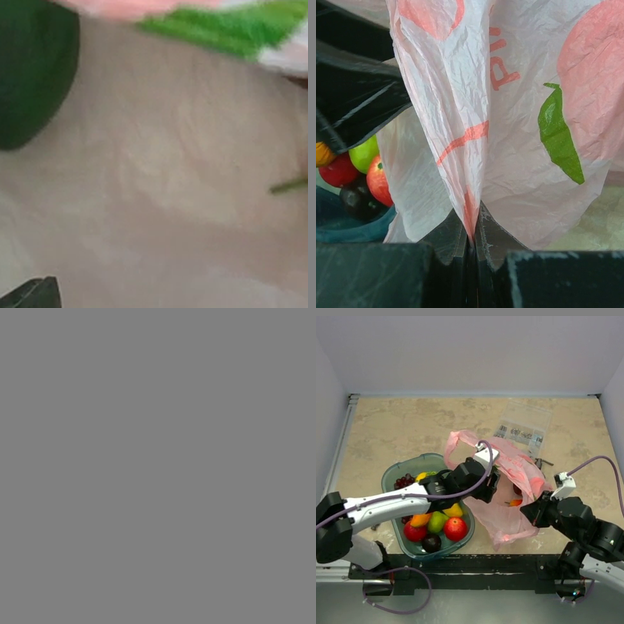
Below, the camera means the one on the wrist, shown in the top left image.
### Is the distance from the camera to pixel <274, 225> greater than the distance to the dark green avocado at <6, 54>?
Yep.

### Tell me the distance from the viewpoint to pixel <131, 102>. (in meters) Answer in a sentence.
From the viewpoint of this photo, pixel <131, 102> is 0.298 m away.

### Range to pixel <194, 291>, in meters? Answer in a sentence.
Relative to the camera, pixel <194, 291> sits at a depth of 0.284 m.

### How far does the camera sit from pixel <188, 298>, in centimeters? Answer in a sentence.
Along the camera's viewing axis, pixel <188, 298> is 28.4 cm out.

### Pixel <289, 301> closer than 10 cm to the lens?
Nope.

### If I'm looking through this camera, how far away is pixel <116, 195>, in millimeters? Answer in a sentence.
The estimated depth of pixel <116, 195> from the camera is 290 mm.

